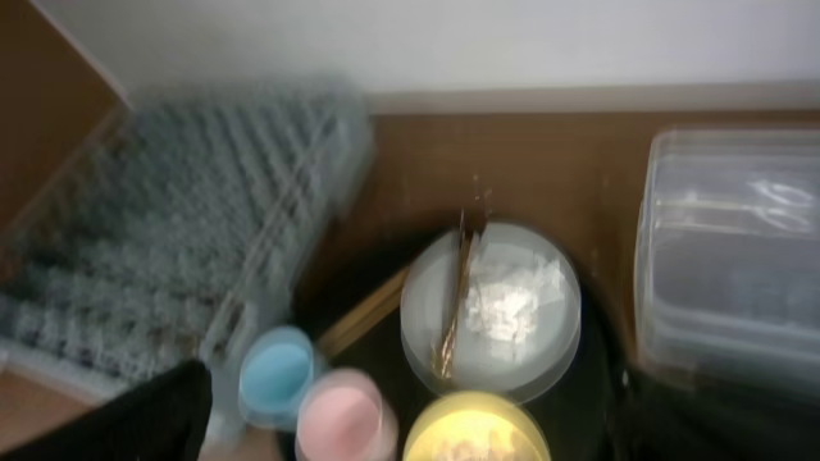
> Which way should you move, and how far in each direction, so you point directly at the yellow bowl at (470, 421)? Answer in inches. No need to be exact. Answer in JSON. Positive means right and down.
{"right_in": 2, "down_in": 10}
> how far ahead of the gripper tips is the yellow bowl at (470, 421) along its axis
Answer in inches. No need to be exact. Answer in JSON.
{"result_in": 8}
